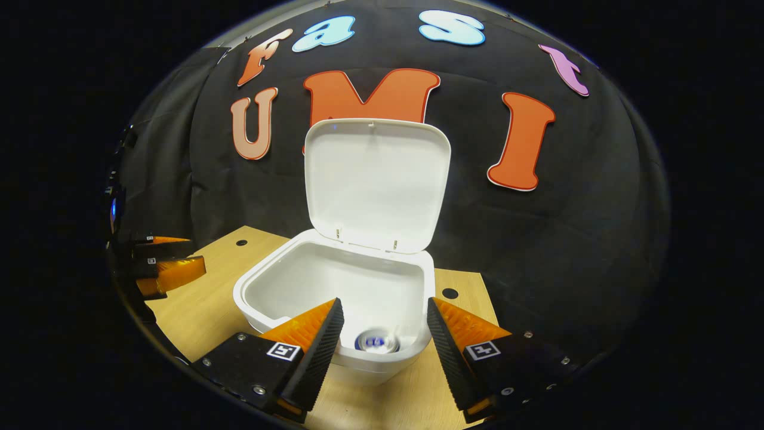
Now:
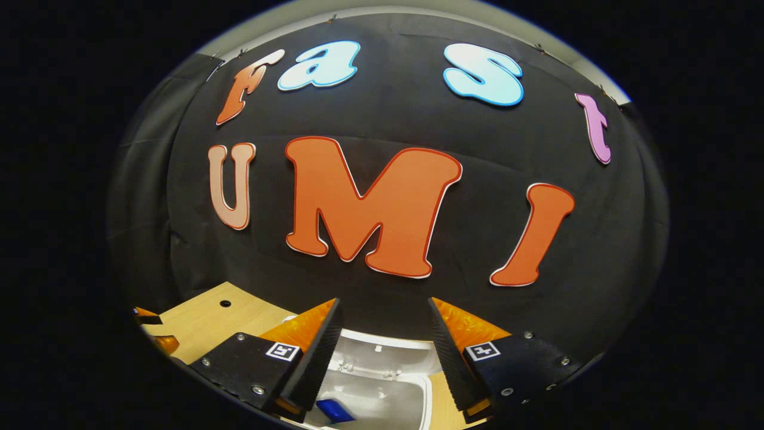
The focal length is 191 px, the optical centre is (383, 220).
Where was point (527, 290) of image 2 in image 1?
[532, 201]
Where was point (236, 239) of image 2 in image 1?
[255, 169]
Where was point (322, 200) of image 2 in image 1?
[333, 110]
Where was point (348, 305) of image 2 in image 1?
hidden
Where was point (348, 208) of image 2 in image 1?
[354, 112]
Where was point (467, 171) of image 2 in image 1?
[444, 80]
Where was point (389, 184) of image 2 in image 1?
[385, 92]
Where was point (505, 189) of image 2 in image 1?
[482, 94]
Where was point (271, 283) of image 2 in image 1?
[287, 207]
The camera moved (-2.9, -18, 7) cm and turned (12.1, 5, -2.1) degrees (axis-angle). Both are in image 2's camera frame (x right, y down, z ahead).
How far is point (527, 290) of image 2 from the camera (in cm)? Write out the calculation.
Same point in image 1: (532, 201)
Lens distortion: too large to triangulate
Depth by eye: about 36.8 cm
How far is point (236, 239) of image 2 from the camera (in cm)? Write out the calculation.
Same point in image 1: (255, 169)
Lens distortion: too large to triangulate
Depth by eye: about 49.0 cm
